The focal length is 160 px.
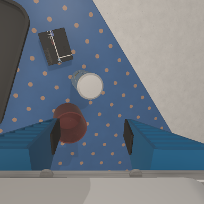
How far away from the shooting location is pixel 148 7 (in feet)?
4.425

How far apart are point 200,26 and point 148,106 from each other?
1465 millimetres

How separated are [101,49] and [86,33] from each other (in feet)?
0.185

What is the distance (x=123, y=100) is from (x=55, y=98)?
20.0 centimetres

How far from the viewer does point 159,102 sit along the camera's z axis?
5.256ft

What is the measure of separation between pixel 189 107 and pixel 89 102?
1585 mm

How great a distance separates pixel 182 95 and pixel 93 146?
145.4 centimetres

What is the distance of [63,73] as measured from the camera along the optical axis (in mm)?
419

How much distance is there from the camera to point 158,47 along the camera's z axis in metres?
1.457

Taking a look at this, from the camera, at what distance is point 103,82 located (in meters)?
0.455

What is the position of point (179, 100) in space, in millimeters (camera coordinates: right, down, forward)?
(793, -19, 1659)

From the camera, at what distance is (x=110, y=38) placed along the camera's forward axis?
1.417 feet

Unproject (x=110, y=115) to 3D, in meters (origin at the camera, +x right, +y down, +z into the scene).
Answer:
(0.026, 0.039, 0.485)

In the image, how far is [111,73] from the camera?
45.5 centimetres

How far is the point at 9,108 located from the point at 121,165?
386mm

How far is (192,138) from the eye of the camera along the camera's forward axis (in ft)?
6.023

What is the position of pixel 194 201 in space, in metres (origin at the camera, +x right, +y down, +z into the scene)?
(0.028, 0.030, 0.049)

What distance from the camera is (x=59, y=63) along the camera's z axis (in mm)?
411
